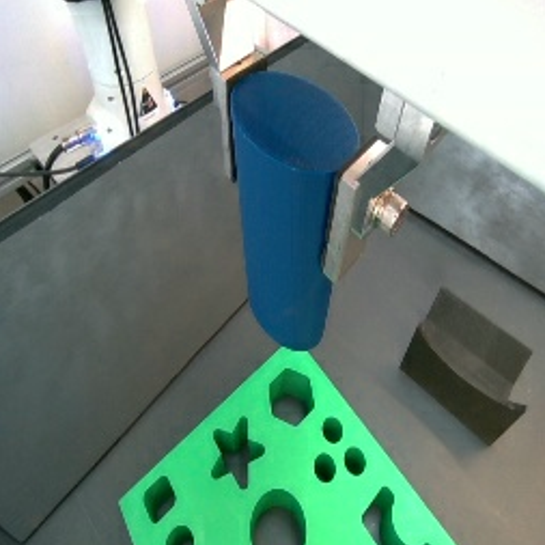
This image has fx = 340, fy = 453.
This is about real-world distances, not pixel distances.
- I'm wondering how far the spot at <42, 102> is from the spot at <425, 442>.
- Roughly 91.4 cm in a straight line.
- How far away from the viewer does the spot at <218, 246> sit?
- Close to 47.7 cm.
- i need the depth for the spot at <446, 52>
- Somewhere near 6.6 cm.
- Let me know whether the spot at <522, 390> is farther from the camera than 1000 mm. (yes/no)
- no
